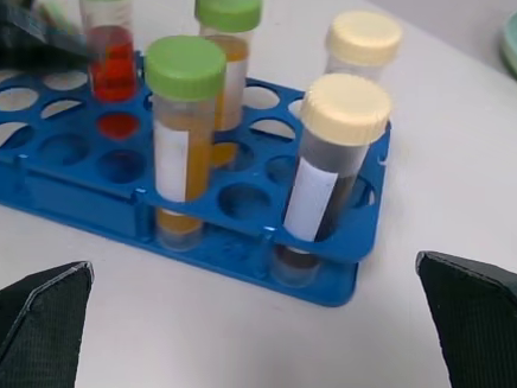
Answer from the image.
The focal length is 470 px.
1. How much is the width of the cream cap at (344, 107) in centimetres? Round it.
Width-wise, the cream cap at (344, 107) comes in at 3 cm.
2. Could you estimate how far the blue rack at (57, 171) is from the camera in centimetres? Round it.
In camera coordinates, the blue rack at (57, 171) has a depth of 25 cm.
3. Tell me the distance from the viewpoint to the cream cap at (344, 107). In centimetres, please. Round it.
The z-distance from the camera to the cream cap at (344, 107) is 18 cm.
